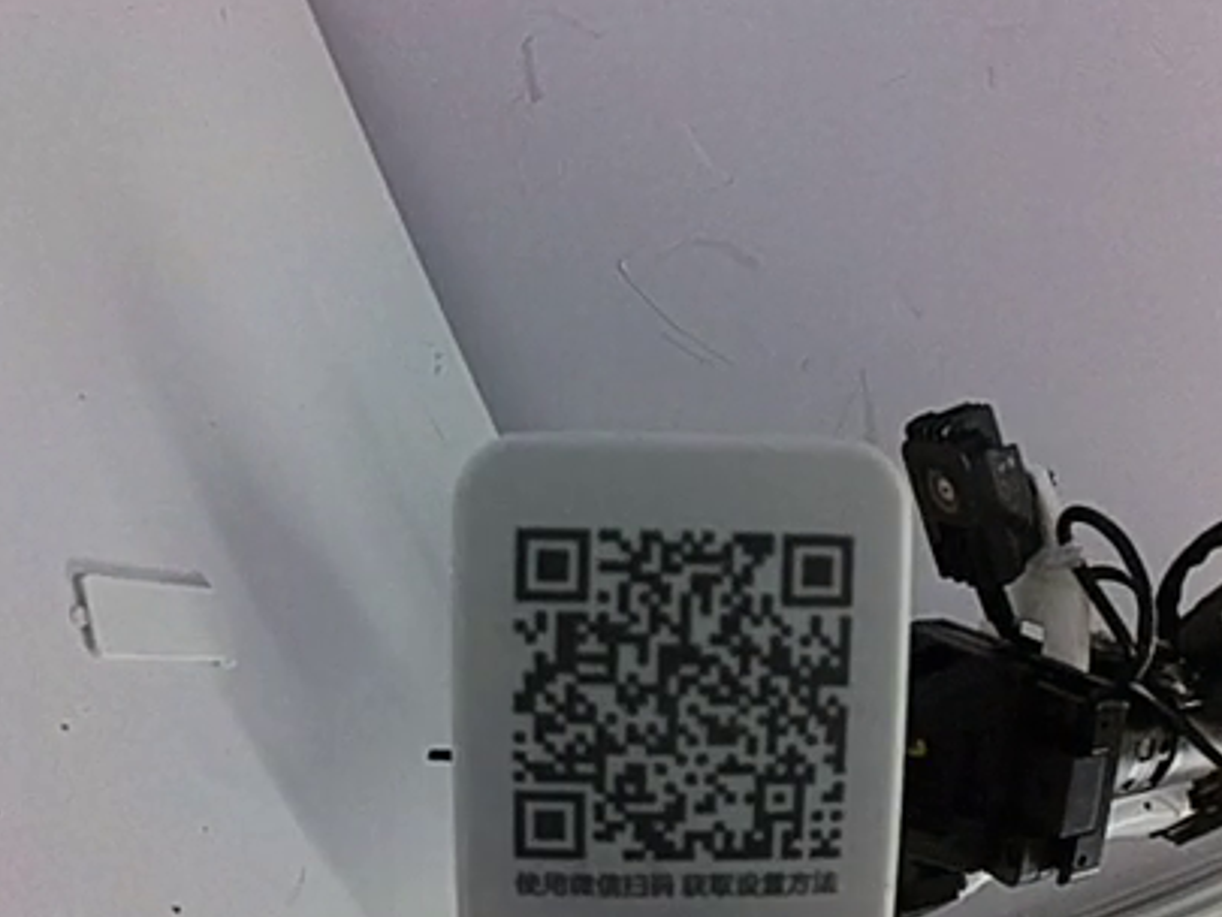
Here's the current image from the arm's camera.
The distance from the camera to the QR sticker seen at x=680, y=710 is 8.2 cm.
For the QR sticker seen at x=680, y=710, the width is 2.7 cm.
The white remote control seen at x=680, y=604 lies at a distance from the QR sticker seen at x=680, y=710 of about 0.9 cm.
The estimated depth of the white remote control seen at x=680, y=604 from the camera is 8.3 cm.
